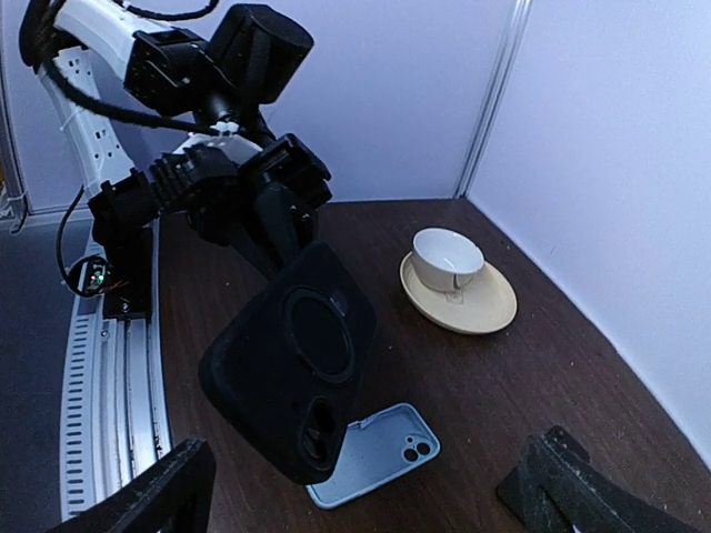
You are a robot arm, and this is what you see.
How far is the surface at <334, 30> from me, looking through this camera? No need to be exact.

Along the camera's viewing axis, the surface at <334, 30> is 59 centimeters out.

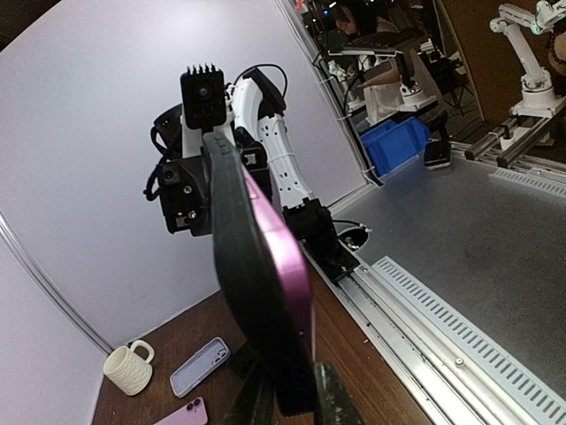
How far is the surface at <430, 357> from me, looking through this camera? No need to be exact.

Along the camera's viewing axis, the surface at <430, 357> is 35 centimeters out.

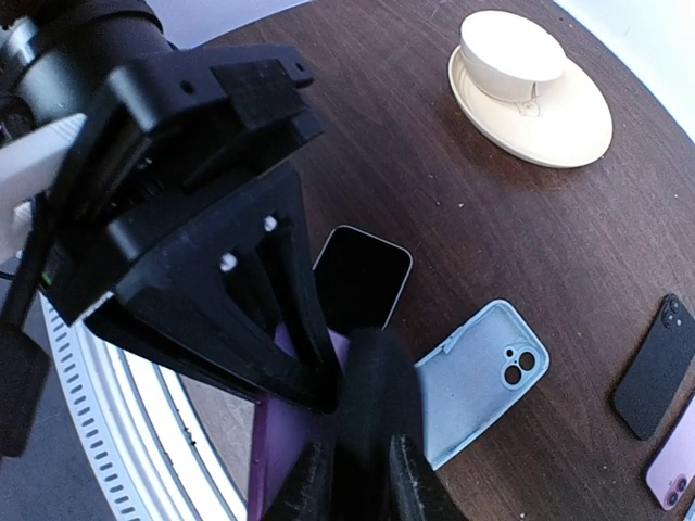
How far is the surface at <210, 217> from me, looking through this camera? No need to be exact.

Along the camera's viewing axis, the surface at <210, 217> is 8 centimeters out.

